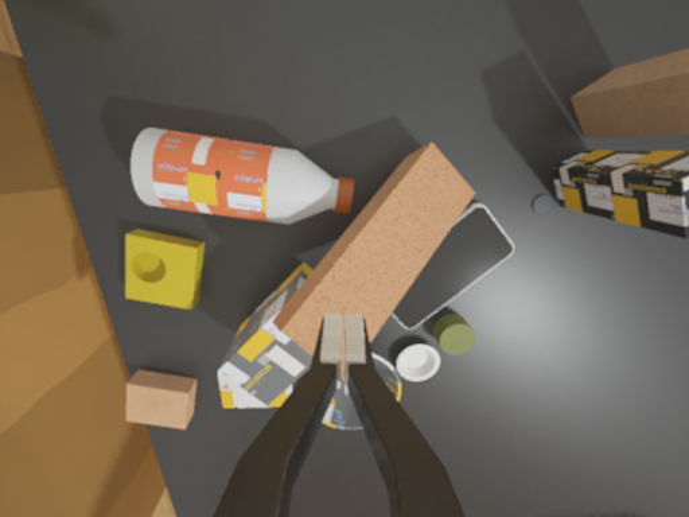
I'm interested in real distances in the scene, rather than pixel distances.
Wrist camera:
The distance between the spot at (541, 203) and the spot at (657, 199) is 11 cm.
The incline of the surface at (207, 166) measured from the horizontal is 21 degrees.
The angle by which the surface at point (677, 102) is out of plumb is 0 degrees.
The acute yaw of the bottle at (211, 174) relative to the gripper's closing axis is 7 degrees.
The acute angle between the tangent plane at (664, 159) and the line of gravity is 0 degrees.
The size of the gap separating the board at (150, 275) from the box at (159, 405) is 10 cm.
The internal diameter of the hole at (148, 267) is 3 cm.
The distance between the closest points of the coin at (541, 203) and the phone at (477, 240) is 4 cm.
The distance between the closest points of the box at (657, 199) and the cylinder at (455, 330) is 15 cm.
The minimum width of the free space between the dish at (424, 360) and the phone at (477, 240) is 2 cm.
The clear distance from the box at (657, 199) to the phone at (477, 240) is 6 cm.
